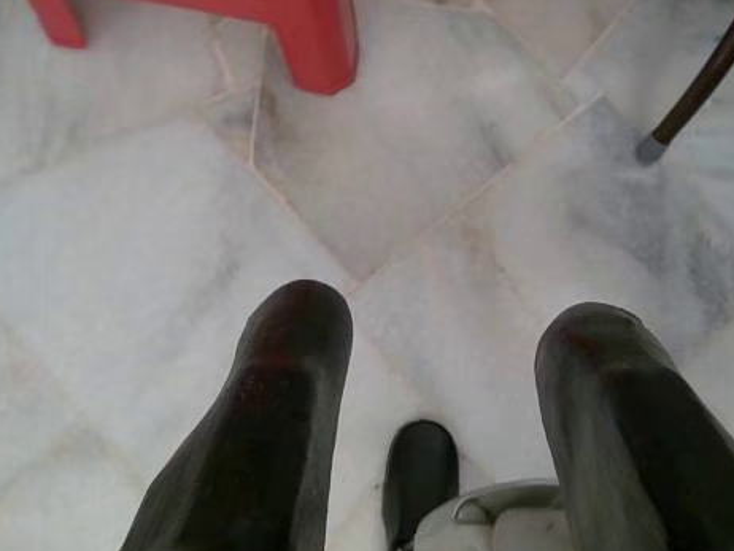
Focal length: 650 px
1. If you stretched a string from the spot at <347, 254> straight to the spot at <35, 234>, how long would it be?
Around 32.3 centimetres, point to point.
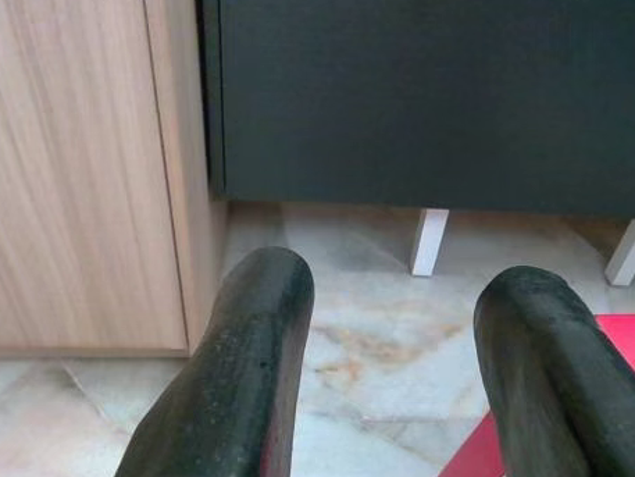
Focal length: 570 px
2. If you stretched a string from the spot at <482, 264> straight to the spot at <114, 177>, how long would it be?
Around 74.3 centimetres, point to point.
